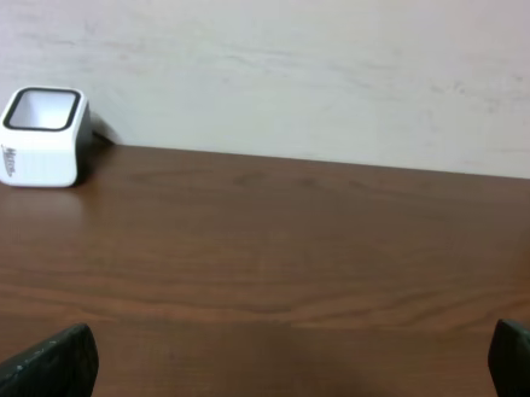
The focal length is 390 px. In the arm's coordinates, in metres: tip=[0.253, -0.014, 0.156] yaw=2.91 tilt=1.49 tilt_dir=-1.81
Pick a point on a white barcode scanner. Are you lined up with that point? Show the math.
White barcode scanner: pixel (42, 132)
Going straight down, the gripper lands: below the picture
Error right in the picture ≈ -0.266 m
Error up in the picture ≈ 0.348 m
Picture right, in the arm's axes = (cos(yaw), sin(yaw)) = (cos(2.91), sin(2.91)) = (-0.973, 0.230)
Picture up, in the arm's axes = (-sin(yaw), cos(yaw)) = (-0.230, -0.973)
Move = error right × picture right + error up × picture up = -0.266 × (-0.973, 0.230) + 0.348 × (-0.230, -0.973) = (0.179, -0.400) m
Target = tip + move = (0.253, -0.014) + (0.179, -0.400) = (0.432, -0.414) m
Length of the move = √(0.179² + (-0.400)²) = 0.438 m
Lined up (within 0.02 m)? 0.438 ≥ 0.02, so no
